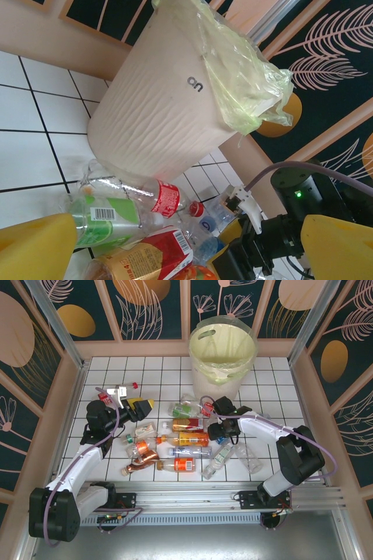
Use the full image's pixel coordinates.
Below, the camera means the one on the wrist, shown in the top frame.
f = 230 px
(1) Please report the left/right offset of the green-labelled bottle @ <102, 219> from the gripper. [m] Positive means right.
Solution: -0.104
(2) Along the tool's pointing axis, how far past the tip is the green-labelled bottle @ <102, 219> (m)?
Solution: 0.140
